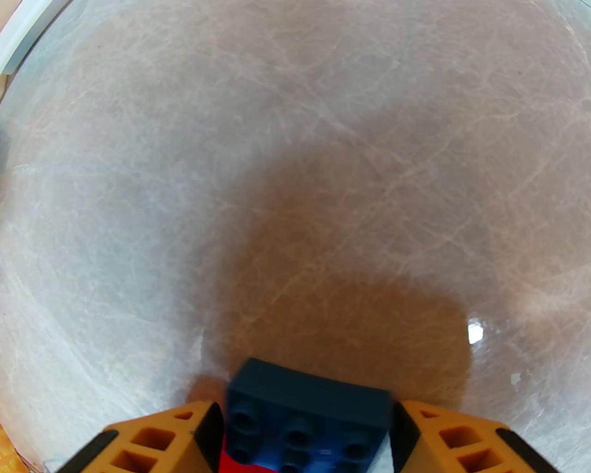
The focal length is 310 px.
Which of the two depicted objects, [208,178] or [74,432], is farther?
[74,432]

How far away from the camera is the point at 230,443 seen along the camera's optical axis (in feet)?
0.27

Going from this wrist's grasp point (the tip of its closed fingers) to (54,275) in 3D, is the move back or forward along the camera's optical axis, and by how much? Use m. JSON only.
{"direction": "forward", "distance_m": 0.030}

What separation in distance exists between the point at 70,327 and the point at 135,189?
3.50 inches

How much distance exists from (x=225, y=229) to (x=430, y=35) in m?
0.09

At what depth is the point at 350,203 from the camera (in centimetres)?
8.3

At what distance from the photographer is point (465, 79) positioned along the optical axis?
68 millimetres

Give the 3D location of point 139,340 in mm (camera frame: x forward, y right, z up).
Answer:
(109, -64, -35)

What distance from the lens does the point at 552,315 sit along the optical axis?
72 millimetres

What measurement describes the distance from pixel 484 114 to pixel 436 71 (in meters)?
0.02

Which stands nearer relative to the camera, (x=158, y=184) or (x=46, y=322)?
(x=158, y=184)

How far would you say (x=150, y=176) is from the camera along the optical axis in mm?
96

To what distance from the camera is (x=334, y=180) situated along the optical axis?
0.08m

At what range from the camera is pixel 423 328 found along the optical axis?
3.26 inches

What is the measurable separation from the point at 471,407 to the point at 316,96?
0.11m

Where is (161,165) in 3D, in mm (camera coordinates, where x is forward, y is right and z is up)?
(94, -46, 30)

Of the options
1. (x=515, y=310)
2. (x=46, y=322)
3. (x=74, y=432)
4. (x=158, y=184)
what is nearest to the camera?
(x=515, y=310)

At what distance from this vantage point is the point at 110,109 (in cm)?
9.7

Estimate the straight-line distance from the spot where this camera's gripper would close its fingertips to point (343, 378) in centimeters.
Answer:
1.6

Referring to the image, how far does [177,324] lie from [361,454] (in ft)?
0.25

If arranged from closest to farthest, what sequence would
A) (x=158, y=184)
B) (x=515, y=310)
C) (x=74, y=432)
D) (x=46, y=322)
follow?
1. (x=515, y=310)
2. (x=158, y=184)
3. (x=46, y=322)
4. (x=74, y=432)

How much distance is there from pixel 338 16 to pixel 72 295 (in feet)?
0.52

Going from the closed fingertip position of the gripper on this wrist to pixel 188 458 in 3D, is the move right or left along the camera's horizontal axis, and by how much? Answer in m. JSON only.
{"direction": "left", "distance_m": 0.029}

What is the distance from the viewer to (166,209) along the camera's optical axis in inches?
3.78

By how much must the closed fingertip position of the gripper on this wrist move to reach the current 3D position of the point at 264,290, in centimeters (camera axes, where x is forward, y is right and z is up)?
(0.2, -1.2, 3.8)

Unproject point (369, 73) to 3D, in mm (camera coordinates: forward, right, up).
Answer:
(75, 20, 51)
